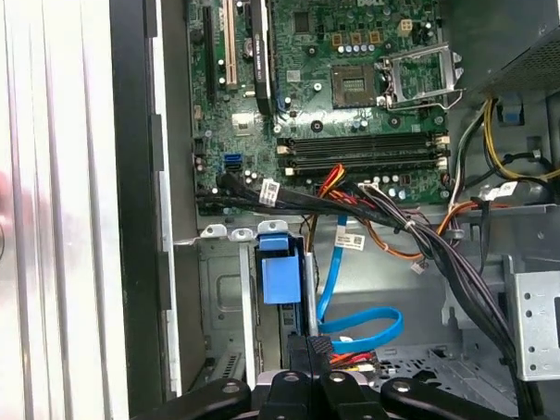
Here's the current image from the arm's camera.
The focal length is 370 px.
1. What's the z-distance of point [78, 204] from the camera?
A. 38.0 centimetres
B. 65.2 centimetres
A
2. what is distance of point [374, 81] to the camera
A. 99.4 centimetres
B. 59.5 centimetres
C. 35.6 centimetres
C
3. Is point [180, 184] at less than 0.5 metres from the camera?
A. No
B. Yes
B
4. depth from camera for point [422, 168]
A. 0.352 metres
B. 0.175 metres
A
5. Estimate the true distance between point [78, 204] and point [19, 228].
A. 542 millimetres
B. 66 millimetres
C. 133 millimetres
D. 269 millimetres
B
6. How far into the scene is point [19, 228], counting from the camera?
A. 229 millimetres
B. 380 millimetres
B
